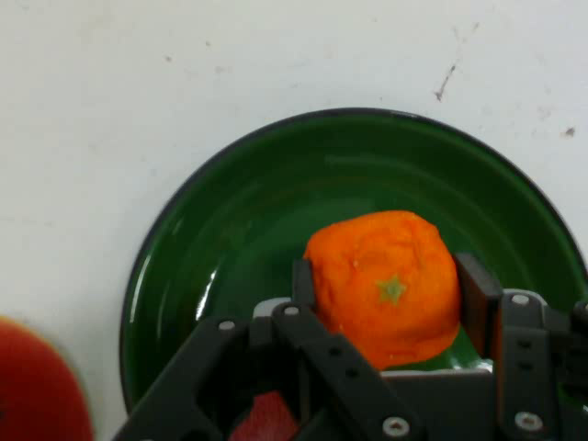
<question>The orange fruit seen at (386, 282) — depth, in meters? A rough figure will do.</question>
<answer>Maybe 0.18 meters.</answer>
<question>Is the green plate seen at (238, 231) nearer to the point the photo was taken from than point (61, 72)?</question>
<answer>yes</answer>
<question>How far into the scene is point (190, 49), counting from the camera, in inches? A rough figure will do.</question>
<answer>The camera is 13 inches from point (190, 49).</answer>
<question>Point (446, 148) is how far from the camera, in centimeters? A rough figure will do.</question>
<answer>Approximately 28 centimeters.</answer>
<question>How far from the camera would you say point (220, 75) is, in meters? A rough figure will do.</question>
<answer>The depth is 0.33 meters.</answer>
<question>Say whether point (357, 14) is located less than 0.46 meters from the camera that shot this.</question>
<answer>yes</answer>
